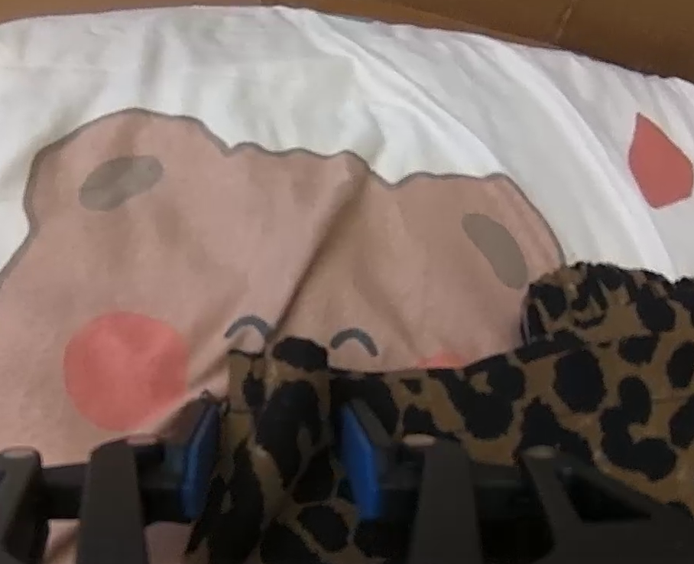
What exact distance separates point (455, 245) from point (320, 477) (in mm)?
112

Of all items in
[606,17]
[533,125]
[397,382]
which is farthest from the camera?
[606,17]

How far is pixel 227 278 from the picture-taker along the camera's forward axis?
7.18 inches

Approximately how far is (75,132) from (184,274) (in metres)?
0.082

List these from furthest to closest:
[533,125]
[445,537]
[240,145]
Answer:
[533,125], [240,145], [445,537]

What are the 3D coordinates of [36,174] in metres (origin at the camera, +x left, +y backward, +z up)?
(0.114, -0.184, 0.040)

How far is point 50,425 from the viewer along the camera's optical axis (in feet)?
0.454

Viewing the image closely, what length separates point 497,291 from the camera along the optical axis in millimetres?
209

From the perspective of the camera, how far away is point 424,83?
0.913 feet

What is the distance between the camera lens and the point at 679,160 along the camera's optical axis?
312 mm

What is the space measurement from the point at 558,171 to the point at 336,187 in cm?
12.4

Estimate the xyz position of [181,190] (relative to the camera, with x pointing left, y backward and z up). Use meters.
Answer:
(0.060, -0.200, 0.034)

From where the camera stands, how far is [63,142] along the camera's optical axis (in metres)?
0.197

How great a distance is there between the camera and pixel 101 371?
15.1 centimetres

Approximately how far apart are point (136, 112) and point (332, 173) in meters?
0.085

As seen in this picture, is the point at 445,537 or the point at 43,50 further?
the point at 43,50

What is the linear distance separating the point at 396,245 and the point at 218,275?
0.222 feet

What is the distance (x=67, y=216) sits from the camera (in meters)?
0.178

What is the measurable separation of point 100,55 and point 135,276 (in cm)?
12.9

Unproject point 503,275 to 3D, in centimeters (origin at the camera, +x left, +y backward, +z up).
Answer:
(-6.1, -21.5, 0.2)

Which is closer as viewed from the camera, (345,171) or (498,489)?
(498,489)

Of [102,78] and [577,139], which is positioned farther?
[577,139]

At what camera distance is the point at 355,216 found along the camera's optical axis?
213 millimetres
